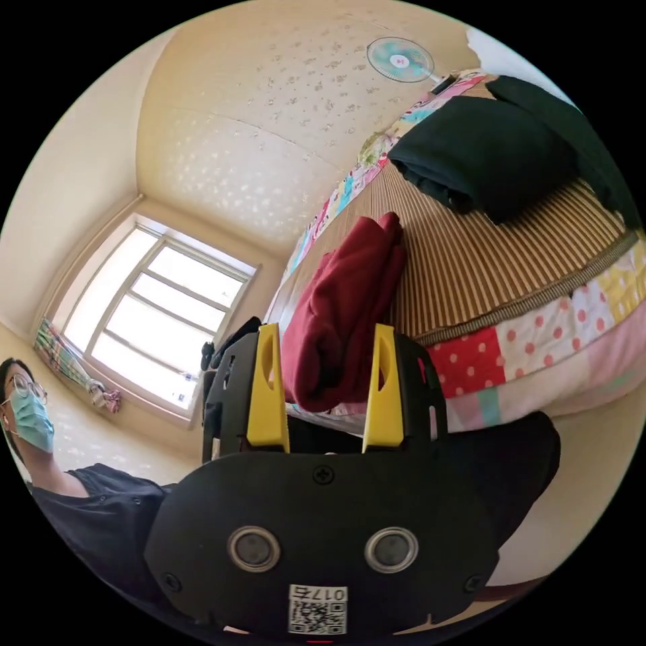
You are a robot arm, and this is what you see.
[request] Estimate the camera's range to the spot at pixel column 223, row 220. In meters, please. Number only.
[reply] 1.56
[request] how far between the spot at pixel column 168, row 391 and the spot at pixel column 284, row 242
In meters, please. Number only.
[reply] 1.73
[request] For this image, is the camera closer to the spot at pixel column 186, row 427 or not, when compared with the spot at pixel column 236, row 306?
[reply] yes
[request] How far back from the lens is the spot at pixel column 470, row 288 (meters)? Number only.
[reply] 0.14
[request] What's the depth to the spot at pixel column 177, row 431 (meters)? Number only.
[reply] 1.10
